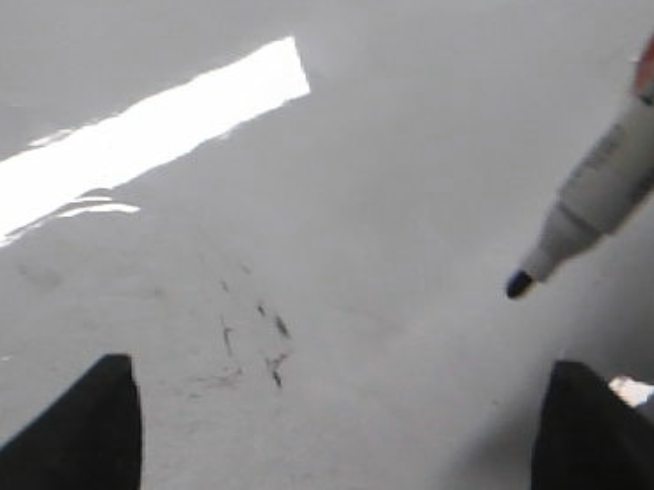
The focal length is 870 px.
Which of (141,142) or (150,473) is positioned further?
(141,142)

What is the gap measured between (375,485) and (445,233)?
77 mm

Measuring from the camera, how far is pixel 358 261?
0.828 feet

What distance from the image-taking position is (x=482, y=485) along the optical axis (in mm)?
238

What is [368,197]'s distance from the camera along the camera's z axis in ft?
0.858

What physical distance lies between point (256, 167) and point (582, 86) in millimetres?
124

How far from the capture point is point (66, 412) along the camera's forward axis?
96 mm

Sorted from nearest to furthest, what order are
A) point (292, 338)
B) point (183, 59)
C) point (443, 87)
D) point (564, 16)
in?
point (292, 338) → point (183, 59) → point (443, 87) → point (564, 16)

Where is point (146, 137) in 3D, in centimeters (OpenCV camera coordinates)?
(-5.1, -3.1, 24.8)

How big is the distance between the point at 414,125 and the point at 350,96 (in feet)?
0.074

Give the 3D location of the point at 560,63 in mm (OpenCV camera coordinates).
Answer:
(82, -64, 304)

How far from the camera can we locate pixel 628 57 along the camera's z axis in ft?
1.029

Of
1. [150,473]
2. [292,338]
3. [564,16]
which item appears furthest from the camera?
[564,16]

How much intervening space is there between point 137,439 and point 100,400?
17mm

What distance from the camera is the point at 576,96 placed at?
30.0 cm

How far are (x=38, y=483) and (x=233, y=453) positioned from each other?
0.143 m

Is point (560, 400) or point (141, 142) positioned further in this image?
point (141, 142)

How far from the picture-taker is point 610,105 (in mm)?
302

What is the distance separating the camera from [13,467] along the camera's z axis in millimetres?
86

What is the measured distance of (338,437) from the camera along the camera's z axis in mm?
232

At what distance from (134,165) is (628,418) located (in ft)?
0.572

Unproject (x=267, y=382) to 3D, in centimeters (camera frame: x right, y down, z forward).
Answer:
(-1.5, 3.5, 23.2)

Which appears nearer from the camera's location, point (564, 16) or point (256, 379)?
point (256, 379)
